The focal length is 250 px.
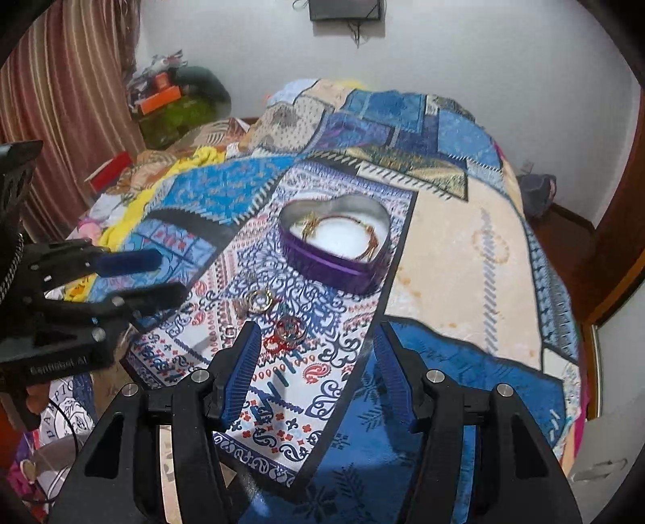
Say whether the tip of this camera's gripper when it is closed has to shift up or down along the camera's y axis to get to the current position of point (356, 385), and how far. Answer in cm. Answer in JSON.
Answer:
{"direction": "down", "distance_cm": 3.3}

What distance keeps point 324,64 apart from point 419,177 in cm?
136.0

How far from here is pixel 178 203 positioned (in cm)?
31.1

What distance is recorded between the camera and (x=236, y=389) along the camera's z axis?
0.077 m

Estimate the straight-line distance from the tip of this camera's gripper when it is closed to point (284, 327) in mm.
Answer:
53

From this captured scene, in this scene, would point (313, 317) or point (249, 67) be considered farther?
point (249, 67)

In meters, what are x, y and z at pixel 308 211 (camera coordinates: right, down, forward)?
(-0.005, -0.051, 0.227)

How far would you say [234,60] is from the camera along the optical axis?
1.200 m

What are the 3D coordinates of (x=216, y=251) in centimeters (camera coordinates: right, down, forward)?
(-10.0, -1.5, 24.1)

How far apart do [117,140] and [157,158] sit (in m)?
0.932

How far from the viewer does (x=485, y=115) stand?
0.997m

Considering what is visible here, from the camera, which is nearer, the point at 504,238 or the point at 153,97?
the point at 504,238

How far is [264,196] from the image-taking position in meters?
0.300

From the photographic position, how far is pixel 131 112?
117.1cm

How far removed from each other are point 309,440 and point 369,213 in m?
0.194

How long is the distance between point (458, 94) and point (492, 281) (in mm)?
1419

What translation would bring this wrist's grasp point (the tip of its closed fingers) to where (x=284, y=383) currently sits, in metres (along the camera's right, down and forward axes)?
(-0.019, 0.036, 0.012)

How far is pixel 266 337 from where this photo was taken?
0.564 feet

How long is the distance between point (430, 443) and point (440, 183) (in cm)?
33.8

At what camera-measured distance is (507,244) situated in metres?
0.234

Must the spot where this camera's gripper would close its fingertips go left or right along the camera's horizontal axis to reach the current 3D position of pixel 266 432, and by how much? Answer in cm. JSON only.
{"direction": "left", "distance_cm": 2.8}

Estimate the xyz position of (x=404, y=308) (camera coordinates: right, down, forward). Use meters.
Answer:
(0.068, 0.031, 0.177)

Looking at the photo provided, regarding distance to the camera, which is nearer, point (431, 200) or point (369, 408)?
point (369, 408)

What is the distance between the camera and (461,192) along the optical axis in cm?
29.9

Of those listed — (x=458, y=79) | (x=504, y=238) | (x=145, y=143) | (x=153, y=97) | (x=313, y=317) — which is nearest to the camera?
(x=313, y=317)

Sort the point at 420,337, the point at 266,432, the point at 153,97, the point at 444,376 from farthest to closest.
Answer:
the point at 153,97 > the point at 420,337 > the point at 266,432 > the point at 444,376
